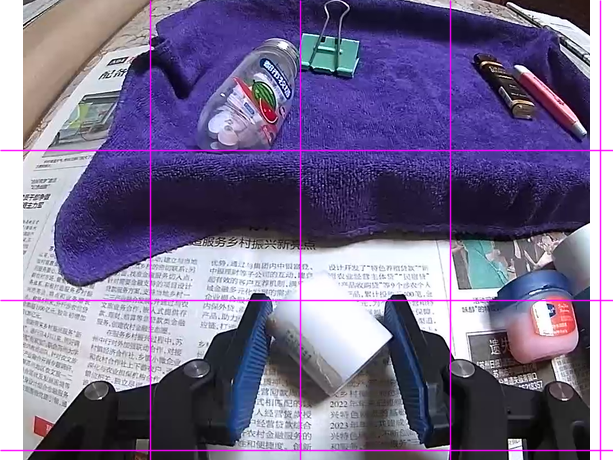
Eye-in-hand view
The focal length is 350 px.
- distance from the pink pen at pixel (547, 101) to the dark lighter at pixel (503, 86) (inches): 1.7
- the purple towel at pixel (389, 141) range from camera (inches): 7.1
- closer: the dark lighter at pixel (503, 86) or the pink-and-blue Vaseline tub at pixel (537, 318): pink-and-blue Vaseline tub
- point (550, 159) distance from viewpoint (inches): 7.1
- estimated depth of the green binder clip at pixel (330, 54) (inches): 8.4
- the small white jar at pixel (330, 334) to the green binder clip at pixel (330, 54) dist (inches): 7.5
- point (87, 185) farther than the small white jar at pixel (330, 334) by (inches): 1.1
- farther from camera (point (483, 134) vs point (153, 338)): point (483, 134)
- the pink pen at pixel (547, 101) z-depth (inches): 8.1
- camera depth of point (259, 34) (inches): 9.7
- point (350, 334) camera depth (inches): 3.8
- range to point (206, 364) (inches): 3.1
